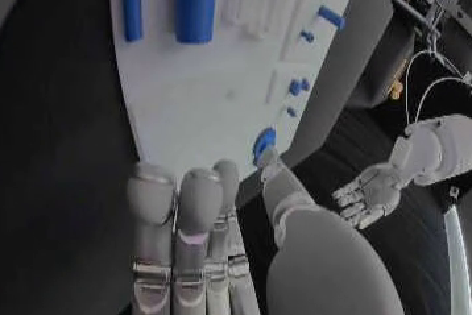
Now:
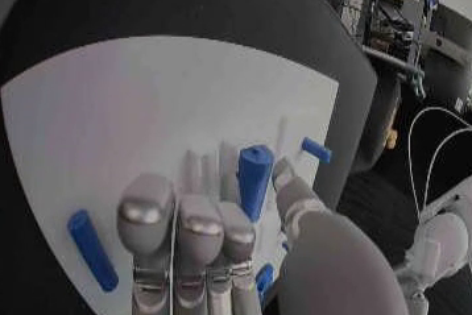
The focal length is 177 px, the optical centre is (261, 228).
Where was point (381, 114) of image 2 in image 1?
[391, 55]
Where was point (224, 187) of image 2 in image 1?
[256, 1]
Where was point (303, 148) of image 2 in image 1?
[319, 13]
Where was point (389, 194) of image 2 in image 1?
[384, 144]
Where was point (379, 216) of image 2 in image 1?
[370, 160]
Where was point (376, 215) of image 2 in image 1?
[368, 158]
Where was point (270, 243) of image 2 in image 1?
[277, 98]
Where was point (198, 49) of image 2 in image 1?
out of view
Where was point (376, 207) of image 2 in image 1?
[369, 151]
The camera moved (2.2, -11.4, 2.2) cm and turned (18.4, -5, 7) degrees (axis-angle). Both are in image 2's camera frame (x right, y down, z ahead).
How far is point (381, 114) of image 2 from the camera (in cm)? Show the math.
Same point in image 1: (391, 55)
Lens distortion: too large to triangulate
Depth by eye: about 107.3 cm
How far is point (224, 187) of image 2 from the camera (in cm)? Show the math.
Same point in image 1: (256, 1)
Lens distortion: too large to triangulate
Depth by eye: about 16.6 cm
